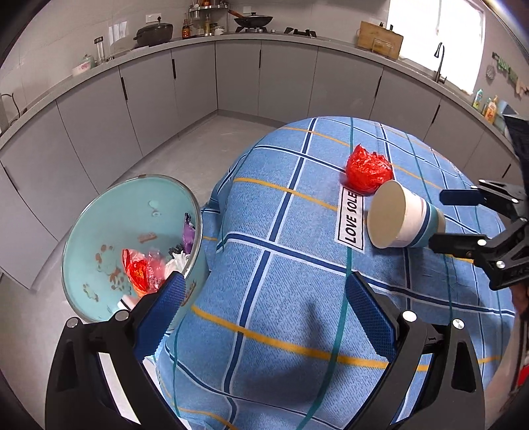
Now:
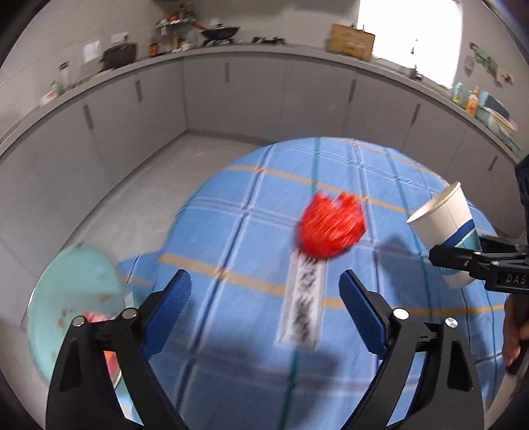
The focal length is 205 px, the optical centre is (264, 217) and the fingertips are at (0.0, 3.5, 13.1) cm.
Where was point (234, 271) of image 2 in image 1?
[298, 191]
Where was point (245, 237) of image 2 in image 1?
[303, 172]
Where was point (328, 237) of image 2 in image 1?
[367, 172]
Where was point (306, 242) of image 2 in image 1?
[351, 177]
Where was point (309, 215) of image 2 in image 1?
[353, 159]
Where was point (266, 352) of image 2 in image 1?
[328, 246]
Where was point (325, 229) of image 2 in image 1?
[364, 167]
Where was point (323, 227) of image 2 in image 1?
[364, 166]
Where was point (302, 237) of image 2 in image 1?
[346, 176]
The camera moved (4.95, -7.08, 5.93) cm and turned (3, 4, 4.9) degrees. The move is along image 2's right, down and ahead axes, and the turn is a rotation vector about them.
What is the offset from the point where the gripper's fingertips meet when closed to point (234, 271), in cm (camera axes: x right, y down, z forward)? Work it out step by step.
Match in image 1: (298, 191)
Lens distortion: small
Corrected for the turn = (298, 191) rotated by (-3, -4, -4.9) degrees = (281, 200)
Parallax in y = 200 − 271 = -71 px
Pixels from centre = 200 − 217 = -17 px
Depth = (focal length × move down − pixels from centre × move ahead) ÷ parallax = (205 × (-7.08) − (-17) × 5.93) ÷ (-71) = (-1451.4 − (-100.81)) ÷ (-71) = -1350.59 ÷ (-71) = 19.0 cm
Right of the camera ≈ -2.9 cm
Down from the camera ≈ 5.1 cm
From the fingertips = (right, down, depth) − fingertips = (-2.9, 5.1, 19.0) − (0.0, 3.5, 13.1) = (-2.9, 1.6, 5.9) cm
Is that point where the fingertips would close? no
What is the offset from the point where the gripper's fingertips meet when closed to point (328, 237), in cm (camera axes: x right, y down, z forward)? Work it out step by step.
Match in image 1: (367, 172)
Lens distortion: too large to triangulate
Depth by eye ≈ 18.0 cm
Right of the camera ≈ 5.8 cm
Down from the camera ≈ 1.8 cm
From the fingertips = (right, down, depth) − fingertips = (5.8, 1.8, 18.0) − (0.0, 3.5, 13.1) = (5.8, -1.7, 4.9) cm
Is that point where the fingertips would close? no
